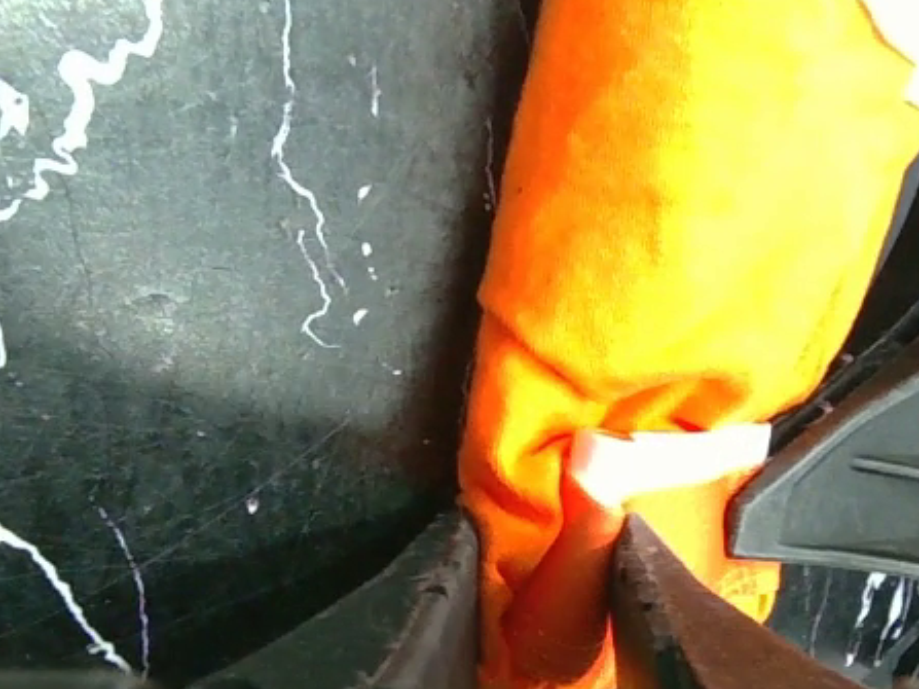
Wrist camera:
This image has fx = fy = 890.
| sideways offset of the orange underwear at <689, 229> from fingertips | 1 in right |
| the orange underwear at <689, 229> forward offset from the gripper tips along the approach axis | 1 in |
